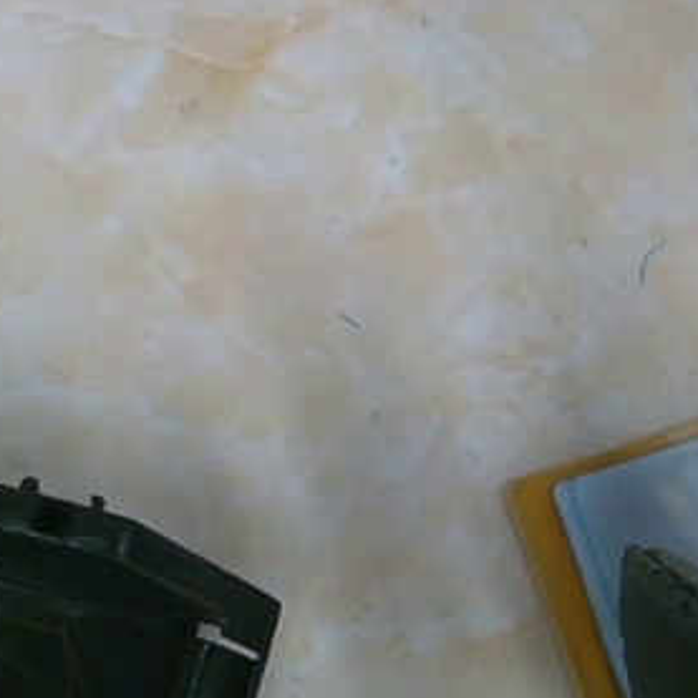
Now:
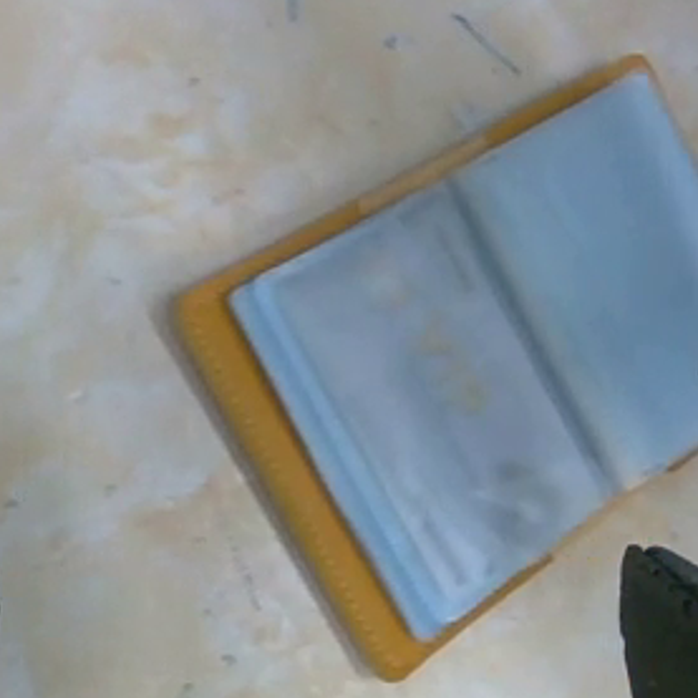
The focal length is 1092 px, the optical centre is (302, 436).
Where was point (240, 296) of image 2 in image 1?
[563, 488]
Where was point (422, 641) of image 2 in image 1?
out of view
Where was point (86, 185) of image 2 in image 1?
[465, 382]
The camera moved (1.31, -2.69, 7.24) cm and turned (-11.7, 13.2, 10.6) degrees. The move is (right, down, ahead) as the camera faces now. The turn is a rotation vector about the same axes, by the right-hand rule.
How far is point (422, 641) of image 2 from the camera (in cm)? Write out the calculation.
Same point in image 1: out of view, so can't triangulate
Estimated depth: about 25.8 cm
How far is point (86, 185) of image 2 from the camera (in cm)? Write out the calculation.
Same point in image 1: (465, 382)
Lens distortion: small
Without the rotation = (465, 382) rotated by (11.7, -13.2, -10.6) degrees = (180, 148)
Shift in x = 180 - 86 = 94 px
Pixels from centre = 180 - 302 = -122 px
Depth = (focal length * move right - pixels from centre * move ahead) / shift = (1092 * 1.31 - (-122) * 7.24) / 94 = (1430.52 - (-883.28)) / 94 = 2313.8 / 94 = 24.6 cm
